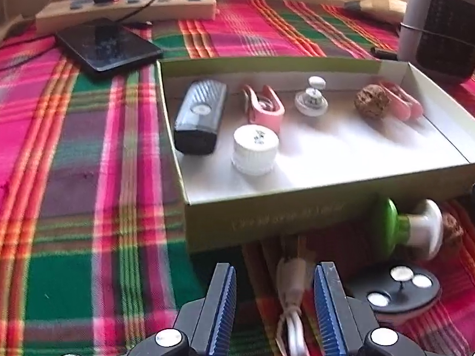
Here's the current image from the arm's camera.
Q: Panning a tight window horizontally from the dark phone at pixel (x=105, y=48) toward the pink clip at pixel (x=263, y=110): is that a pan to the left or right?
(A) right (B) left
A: A
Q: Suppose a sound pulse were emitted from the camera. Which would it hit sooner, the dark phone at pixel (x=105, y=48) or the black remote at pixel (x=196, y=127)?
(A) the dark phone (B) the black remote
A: B
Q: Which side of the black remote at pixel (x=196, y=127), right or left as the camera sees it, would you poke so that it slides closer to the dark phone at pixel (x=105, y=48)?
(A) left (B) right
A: B
